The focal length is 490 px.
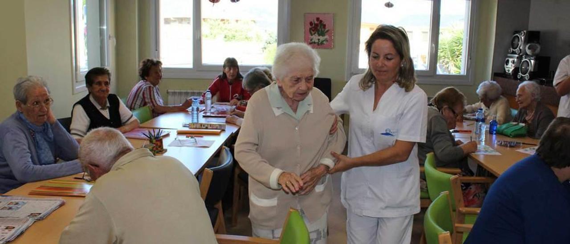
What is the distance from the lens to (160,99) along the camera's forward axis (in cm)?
537

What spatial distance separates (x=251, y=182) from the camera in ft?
6.84

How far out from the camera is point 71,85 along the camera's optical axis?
514 cm

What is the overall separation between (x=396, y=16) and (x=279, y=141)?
230 inches

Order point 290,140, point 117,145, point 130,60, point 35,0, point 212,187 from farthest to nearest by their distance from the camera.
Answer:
point 130,60 > point 35,0 > point 212,187 > point 290,140 > point 117,145

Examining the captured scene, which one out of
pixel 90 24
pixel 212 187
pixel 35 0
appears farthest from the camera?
pixel 90 24

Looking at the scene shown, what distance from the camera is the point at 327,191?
2137 mm

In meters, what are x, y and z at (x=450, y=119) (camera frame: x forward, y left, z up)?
(3.84, -1.29, 0.02)

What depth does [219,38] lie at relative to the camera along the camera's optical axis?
7293 mm

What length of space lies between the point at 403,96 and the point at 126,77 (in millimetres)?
5648

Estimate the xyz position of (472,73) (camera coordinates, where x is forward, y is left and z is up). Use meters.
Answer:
(7.47, -2.85, 0.74)

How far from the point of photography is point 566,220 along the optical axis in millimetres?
1722

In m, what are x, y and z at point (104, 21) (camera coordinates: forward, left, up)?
(6.32, 2.32, 1.30)

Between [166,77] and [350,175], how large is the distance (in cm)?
555

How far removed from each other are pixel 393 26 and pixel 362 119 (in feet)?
1.35

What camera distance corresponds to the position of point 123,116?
4078mm

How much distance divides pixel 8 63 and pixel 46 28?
58 centimetres

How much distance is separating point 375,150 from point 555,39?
226 inches

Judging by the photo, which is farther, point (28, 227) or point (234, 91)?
point (234, 91)

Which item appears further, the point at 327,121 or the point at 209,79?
the point at 209,79

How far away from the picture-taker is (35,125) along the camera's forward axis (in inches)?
105

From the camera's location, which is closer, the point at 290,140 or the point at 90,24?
the point at 290,140

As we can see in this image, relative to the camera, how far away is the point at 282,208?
6.68 feet
